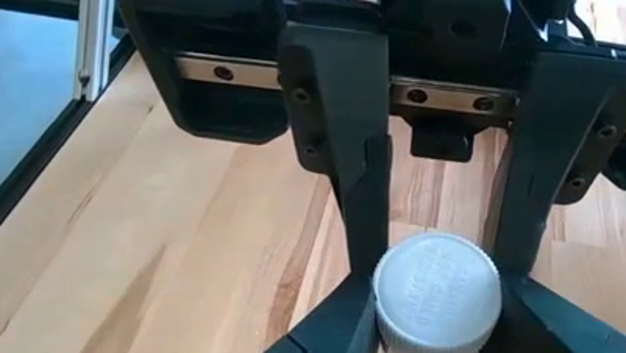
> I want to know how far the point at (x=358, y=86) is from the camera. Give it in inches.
5.2 in
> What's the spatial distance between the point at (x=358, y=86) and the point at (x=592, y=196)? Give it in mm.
338 mm
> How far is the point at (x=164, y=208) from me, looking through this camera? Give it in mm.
408 mm
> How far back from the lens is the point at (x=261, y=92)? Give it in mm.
164 mm
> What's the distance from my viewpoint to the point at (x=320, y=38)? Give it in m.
0.131 m
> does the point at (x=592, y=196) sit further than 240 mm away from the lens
Yes
